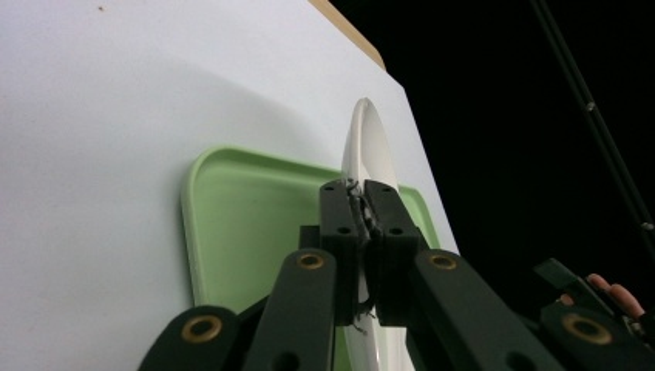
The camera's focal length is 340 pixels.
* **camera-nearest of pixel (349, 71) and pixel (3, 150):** pixel (3, 150)
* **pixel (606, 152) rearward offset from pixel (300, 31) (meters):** 0.49
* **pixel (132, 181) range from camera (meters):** 0.15
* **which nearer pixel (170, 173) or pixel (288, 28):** pixel (170, 173)
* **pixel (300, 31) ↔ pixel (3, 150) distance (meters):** 0.29
